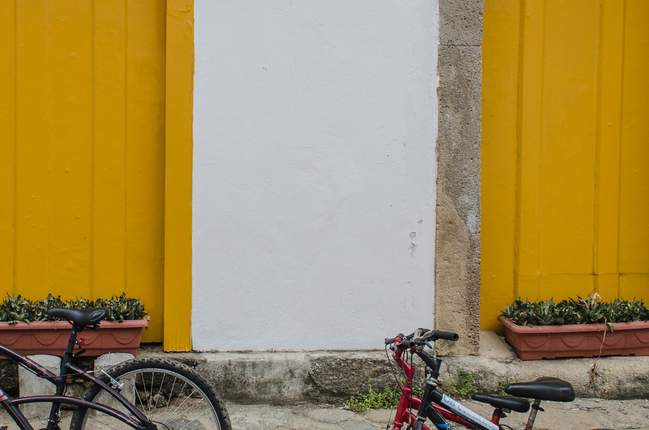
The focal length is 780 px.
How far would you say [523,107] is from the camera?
4.85 meters

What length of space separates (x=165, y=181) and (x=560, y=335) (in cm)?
243

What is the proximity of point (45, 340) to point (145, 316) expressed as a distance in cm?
56

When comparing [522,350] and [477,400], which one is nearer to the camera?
[477,400]

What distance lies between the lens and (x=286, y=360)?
173 inches

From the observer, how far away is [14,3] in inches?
166

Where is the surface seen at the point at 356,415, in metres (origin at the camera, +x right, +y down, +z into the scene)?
(0.16, 1.09, 4.36)

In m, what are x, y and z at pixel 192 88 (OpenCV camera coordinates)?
(-0.74, -0.71, 4.27)

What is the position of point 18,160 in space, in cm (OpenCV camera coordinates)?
(-176, -31, 430)

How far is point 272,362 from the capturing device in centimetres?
438

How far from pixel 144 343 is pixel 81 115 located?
1.39 meters

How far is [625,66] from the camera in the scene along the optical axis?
498 centimetres

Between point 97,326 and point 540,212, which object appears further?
point 540,212

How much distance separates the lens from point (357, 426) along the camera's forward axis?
416 centimetres

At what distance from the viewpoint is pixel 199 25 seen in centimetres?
425

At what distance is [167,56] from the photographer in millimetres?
4239

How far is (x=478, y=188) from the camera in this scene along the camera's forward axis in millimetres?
4602

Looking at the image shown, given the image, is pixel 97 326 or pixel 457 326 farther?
pixel 457 326

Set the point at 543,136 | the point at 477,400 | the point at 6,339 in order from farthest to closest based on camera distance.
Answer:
1. the point at 543,136
2. the point at 6,339
3. the point at 477,400

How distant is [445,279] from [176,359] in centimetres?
160

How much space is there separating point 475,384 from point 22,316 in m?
2.57

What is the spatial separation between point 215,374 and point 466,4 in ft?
8.24

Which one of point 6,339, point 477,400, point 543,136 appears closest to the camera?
point 477,400
